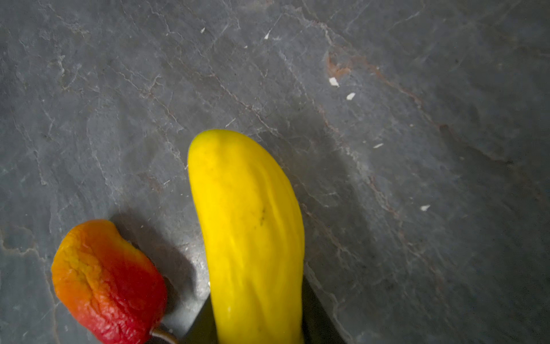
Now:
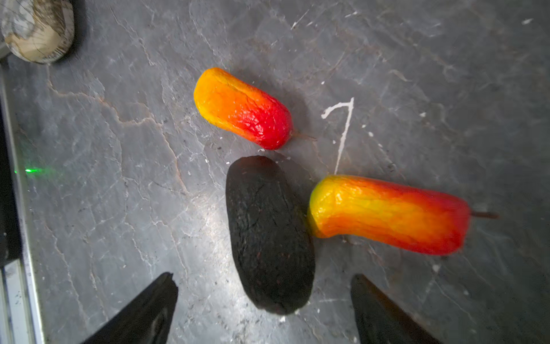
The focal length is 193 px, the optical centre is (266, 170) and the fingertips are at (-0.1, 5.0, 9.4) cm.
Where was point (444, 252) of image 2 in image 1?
out of view
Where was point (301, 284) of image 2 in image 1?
out of view
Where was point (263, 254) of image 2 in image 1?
out of view
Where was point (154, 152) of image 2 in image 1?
[34, 294]
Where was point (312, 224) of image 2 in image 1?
out of view
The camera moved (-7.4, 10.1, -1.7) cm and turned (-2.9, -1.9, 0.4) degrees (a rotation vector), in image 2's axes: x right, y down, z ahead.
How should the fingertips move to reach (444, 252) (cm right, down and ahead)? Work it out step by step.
Match in image 1: out of view, so can't triangulate
Estimated depth ≈ 9.8 cm
Right of the camera ≈ 9.1 cm
Down from the camera ≈ 3.9 cm
From the fingertips = (right, down, depth) - fingertips = (9.1, 3.9, 9.8) - (-0.1, 5.0, 9.4) = (9.2, -1.1, 0.4) cm
Is that point where the fingertips would close? no
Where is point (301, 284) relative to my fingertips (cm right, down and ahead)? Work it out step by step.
Match in image 1: out of view, so can't triangulate
Estimated depth ≈ 10.6 cm
Right of the camera ≈ 1.9 cm
Down from the camera ≈ 5.8 cm
From the fingertips = (right, down, depth) - fingertips = (1.9, 5.8, 10.6) - (-0.1, 5.0, 9.4) = (2.0, 0.8, 1.2) cm
Is that point where the fingertips would close? maybe
